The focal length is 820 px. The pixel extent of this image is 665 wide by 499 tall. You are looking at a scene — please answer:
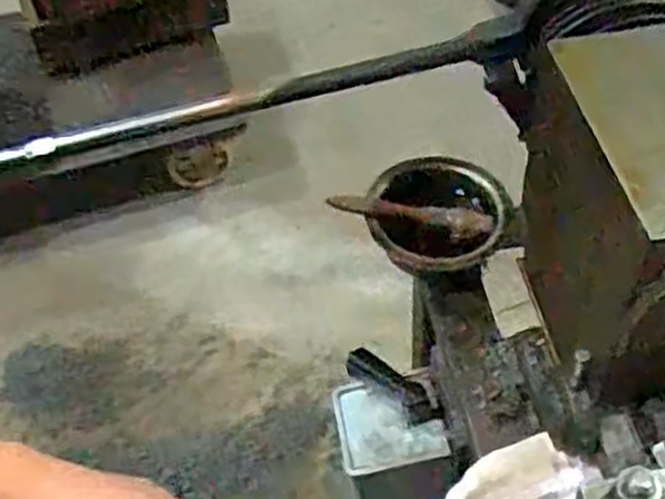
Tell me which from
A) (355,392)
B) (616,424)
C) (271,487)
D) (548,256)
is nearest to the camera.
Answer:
(616,424)

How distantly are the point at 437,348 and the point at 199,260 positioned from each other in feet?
3.52

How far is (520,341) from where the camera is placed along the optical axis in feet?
2.35

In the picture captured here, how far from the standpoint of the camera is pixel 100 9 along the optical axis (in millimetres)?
1212

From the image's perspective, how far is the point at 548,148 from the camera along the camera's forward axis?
0.62m

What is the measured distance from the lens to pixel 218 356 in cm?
162.5

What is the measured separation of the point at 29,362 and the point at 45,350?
3.5 centimetres

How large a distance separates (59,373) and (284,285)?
456mm

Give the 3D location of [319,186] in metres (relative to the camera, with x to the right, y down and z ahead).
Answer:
(-0.030, -0.150, 1.950)

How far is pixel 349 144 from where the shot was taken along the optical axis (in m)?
1.88

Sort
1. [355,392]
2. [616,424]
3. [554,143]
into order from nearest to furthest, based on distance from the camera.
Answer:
[616,424], [554,143], [355,392]

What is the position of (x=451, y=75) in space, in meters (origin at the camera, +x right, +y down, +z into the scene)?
(0.252, -0.369, 1.708)

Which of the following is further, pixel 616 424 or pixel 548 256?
pixel 548 256

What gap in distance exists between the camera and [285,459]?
4.780 ft

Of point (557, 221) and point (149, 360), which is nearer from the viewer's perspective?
point (557, 221)

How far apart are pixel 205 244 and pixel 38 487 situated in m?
1.35

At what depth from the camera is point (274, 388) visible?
1.56 meters

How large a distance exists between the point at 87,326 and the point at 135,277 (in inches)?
5.48

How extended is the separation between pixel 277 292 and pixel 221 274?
0.13m

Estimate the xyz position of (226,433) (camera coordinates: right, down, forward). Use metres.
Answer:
(-0.187, 0.330, 1.513)

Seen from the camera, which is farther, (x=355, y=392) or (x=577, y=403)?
(x=355, y=392)

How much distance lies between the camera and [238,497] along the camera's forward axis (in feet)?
4.63

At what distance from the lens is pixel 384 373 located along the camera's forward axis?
2.462ft
